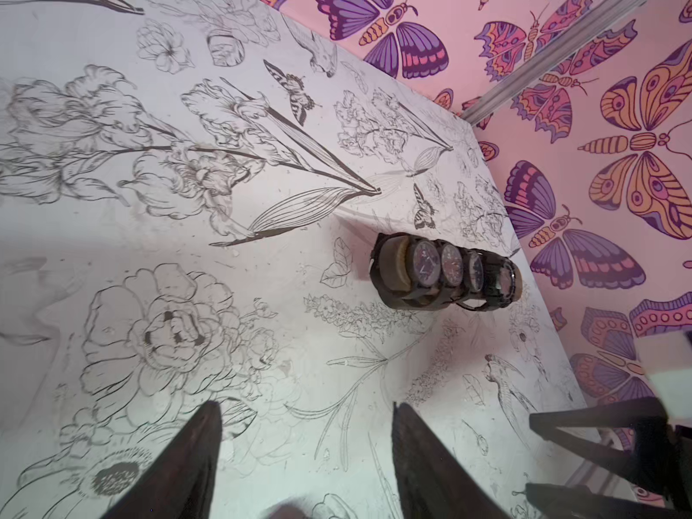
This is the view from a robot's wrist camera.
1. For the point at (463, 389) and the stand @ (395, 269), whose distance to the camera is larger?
The point at (463, 389).
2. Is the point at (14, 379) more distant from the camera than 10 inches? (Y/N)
N.
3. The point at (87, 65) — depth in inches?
8.7 inches.
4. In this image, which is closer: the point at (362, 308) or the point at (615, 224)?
The point at (362, 308).
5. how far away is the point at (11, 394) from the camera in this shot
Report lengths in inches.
5.5 inches.
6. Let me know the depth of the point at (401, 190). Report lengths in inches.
18.8 inches.
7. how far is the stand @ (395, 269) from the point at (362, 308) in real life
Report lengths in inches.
3.4 inches.
